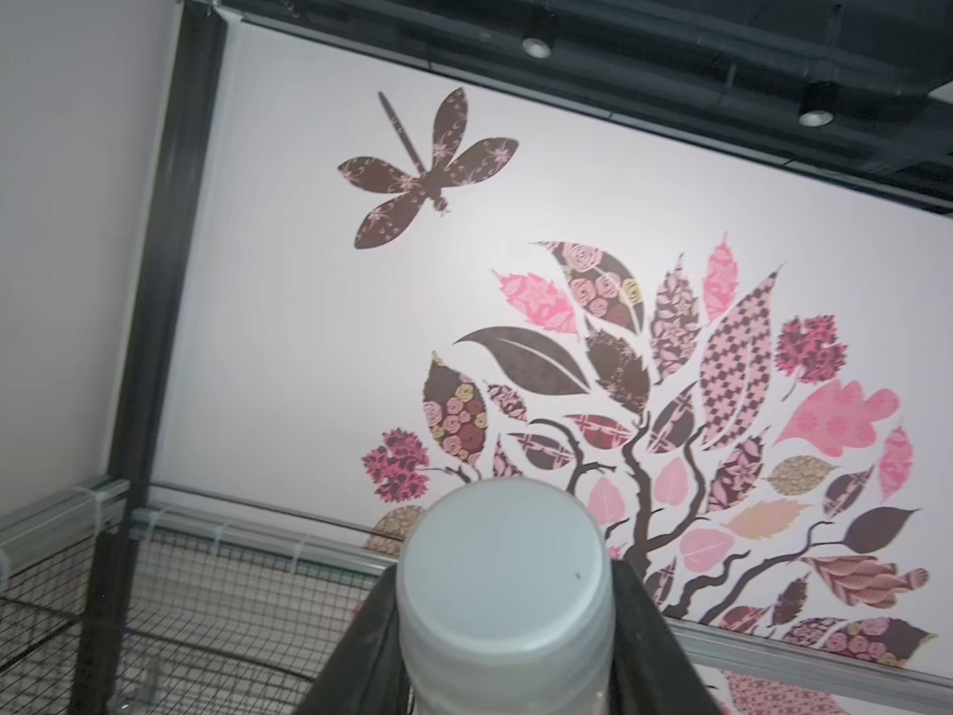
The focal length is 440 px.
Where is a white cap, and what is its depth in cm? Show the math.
Pixel: (505, 578)
Opposite edges: (400, 619), (613, 601)
Size in the image = sqrt((613 - 400)**2 + (619 - 601)**2) = 214 px
Real size ~ 3.6 cm
Distance = focal length * real size / size in the image = 440 * 3.6 / 214 = 7.4 cm
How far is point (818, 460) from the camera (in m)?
0.537
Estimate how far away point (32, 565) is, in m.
0.397
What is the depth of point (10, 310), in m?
0.360
